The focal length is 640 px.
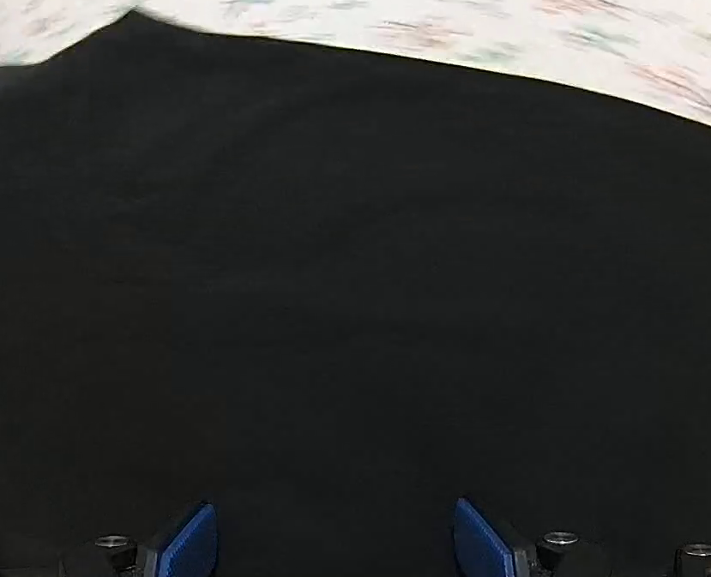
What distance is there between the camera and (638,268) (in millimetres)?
181

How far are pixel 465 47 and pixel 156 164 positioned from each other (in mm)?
157

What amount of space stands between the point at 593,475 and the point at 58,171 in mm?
248

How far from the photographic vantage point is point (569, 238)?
19.2cm

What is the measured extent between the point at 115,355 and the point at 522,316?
0.408ft

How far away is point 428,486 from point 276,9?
0.320 metres

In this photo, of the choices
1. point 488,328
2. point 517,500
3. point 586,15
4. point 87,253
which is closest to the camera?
point 517,500

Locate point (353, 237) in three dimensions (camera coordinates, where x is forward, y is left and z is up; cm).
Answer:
(20.5, 0.1, 1.7)

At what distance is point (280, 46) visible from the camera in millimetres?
294

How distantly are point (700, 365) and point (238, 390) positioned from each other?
131 millimetres

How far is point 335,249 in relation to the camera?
0.665 feet

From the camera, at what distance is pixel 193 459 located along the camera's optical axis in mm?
148

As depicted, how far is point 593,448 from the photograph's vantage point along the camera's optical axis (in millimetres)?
147

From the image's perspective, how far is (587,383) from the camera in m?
0.159

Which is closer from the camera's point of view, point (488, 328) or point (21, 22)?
point (488, 328)

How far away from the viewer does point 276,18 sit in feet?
1.152

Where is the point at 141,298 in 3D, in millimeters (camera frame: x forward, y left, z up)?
(202, 71, -3)

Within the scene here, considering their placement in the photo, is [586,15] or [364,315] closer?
[364,315]

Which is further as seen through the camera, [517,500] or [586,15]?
[586,15]

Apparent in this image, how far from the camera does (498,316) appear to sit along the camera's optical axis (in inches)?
6.96

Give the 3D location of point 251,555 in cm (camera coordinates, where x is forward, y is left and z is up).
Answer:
(12.7, 2.3, -5.8)

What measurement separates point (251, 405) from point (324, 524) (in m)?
0.049

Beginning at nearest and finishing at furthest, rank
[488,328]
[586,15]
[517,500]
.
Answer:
[517,500]
[488,328]
[586,15]
